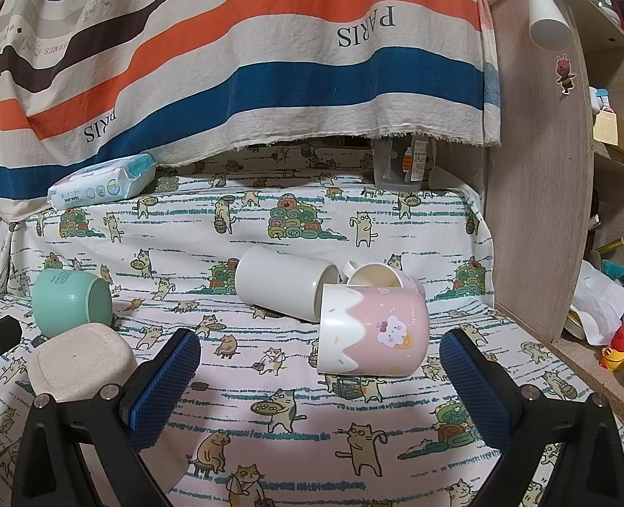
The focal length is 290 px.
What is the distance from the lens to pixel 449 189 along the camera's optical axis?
41.5 centimetres

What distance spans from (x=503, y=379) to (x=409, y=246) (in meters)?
0.365

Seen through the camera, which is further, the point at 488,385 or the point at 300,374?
the point at 300,374

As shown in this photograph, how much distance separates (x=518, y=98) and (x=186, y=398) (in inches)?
20.92

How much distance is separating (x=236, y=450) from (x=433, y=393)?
174mm

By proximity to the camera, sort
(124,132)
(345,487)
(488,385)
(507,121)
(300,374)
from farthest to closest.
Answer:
(124,132)
(507,121)
(300,374)
(345,487)
(488,385)

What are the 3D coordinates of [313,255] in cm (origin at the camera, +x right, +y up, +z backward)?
(0.2, -0.3, -41.2)

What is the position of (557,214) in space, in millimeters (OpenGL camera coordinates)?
(295, 45, -249)

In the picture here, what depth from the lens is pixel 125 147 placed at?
43.3 centimetres

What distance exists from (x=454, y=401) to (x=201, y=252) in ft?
1.232

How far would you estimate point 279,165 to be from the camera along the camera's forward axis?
52.9 centimetres

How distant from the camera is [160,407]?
74 mm

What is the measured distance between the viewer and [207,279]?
42.7 cm

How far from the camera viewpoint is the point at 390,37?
0.274m

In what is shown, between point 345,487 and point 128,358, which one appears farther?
point 345,487

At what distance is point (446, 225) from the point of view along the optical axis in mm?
416

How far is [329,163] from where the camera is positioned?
0.533 metres

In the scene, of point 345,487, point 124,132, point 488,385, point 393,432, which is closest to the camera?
point 488,385

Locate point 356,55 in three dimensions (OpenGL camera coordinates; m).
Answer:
(0.063, 0.292, -0.348)

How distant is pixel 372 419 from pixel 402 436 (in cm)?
3.0

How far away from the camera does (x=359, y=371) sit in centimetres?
22.6

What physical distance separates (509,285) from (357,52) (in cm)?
41.1

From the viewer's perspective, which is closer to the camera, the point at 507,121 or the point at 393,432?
the point at 393,432
